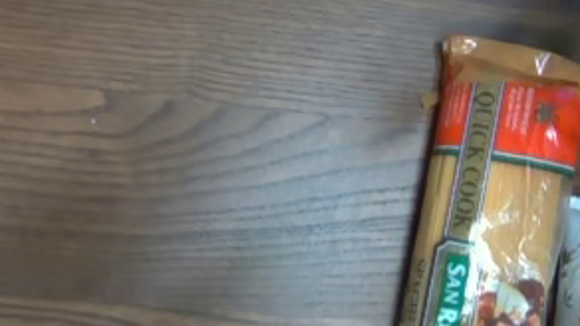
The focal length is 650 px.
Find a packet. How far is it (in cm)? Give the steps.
Position in the image: (517, 96)
Endpoints: (406, 287), (545, 311)
Span in the image = √((545 − 406)² + (311 − 287)²) = 141 px
Physical span ≈ 7.5 cm
Distance = focal length × physical span / span in the image = 650 × 7.5 / 141 = 34.6 cm
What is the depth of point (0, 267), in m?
0.37
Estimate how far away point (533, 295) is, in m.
0.35
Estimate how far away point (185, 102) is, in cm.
38.7
